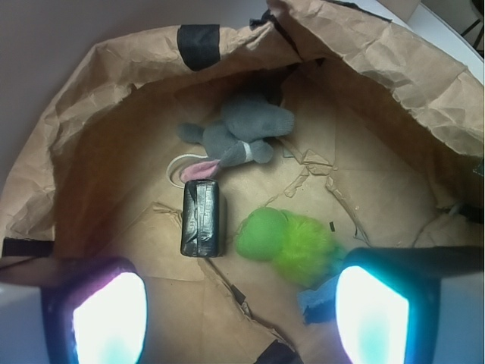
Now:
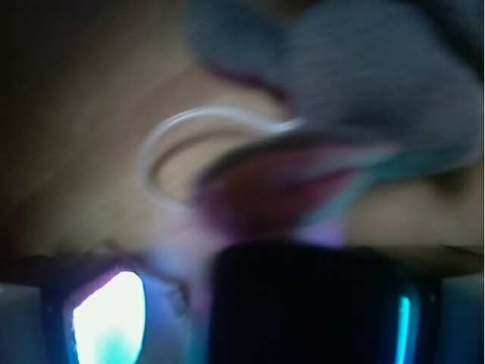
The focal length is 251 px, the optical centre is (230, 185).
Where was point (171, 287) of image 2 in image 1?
[173, 215]
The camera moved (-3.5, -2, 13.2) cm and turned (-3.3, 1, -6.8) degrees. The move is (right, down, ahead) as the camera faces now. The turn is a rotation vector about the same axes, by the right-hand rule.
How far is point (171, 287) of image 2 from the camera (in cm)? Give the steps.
In image 1: (173, 215)
Lens distortion: small
Corrected for the turn = (173, 215) rotated by (3.3, -1, 6.8) degrees = (166, 193)
Parallax in y = 193 − 287 = -94 px
Pixels from centre = 193 − 185 = 8 px
Depth = (focal length × move down − pixels from centre × move ahead) ÷ parallax = (251 × (-2) − 8 × 13.2) ÷ (-94) = (-502 − 105.6) ÷ (-94) = -607.6 ÷ (-94) = 6.5 cm
